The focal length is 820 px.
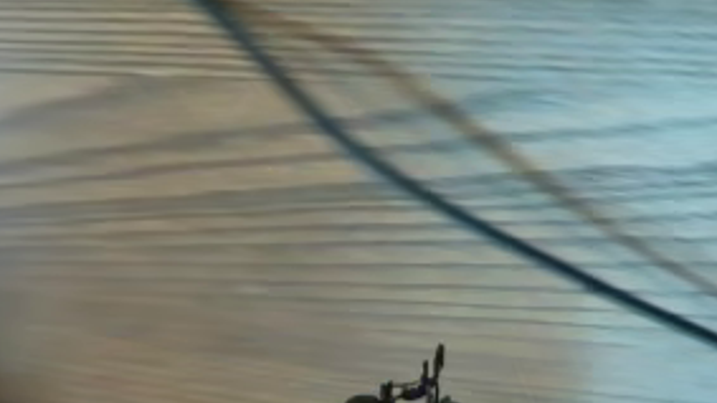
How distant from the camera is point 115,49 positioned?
0.714ft

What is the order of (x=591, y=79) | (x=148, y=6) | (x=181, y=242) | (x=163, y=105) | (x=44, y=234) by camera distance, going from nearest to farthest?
(x=591, y=79), (x=148, y=6), (x=163, y=105), (x=181, y=242), (x=44, y=234)

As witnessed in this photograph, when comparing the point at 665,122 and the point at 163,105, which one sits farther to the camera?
the point at 163,105

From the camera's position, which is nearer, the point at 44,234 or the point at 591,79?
the point at 591,79

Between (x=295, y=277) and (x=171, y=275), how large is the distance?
47mm

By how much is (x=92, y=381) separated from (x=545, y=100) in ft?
0.815

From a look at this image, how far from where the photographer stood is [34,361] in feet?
1.178

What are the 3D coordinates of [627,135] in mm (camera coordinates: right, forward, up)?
(61, 182, 15)

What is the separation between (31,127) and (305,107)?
0.094 meters

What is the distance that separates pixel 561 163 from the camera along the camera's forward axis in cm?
19.4

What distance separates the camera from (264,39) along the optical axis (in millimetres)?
198

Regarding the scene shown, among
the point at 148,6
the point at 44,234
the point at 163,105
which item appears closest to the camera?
the point at 148,6

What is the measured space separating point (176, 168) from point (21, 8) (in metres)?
0.059

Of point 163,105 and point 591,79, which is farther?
point 163,105

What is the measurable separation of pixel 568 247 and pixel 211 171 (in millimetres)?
102

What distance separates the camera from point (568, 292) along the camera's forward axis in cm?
22.3

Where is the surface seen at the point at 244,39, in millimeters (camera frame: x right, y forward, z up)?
(-27, 200, 40)

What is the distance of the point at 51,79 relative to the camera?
0.768 feet

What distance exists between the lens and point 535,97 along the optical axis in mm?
183

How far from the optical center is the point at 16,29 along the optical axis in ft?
0.737

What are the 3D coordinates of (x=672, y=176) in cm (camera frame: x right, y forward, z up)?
(7.3, 18.5, 0.6)

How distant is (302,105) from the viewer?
20.8 centimetres

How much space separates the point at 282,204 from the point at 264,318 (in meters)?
0.058
